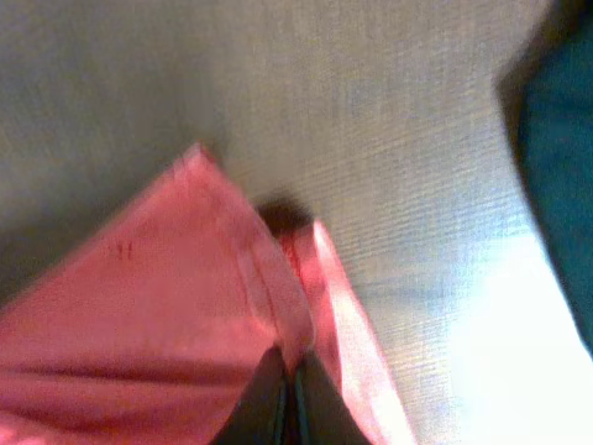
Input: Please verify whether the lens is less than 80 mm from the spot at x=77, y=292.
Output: No.
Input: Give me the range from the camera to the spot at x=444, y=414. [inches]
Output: Depth: 7.1 in.
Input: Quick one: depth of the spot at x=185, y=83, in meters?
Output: Maybe 0.170 m.
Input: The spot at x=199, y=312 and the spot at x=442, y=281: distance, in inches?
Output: roughly 4.2 in
